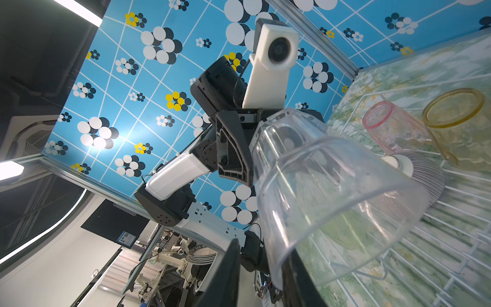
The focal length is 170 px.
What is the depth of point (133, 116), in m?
0.72
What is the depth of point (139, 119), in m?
0.72
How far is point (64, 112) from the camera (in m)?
0.68
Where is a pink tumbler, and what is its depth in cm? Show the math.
Location: (396, 130)
Endpoints: (374, 105), (415, 150)
Span in pixels = sqrt((415 - 374)^2 + (150 - 105)^2) = 61 px
Physical span ≈ 12.9 cm
Depth = focal length * physical span / span in pixels = 170 * 12.9 / 61 = 36.0 cm
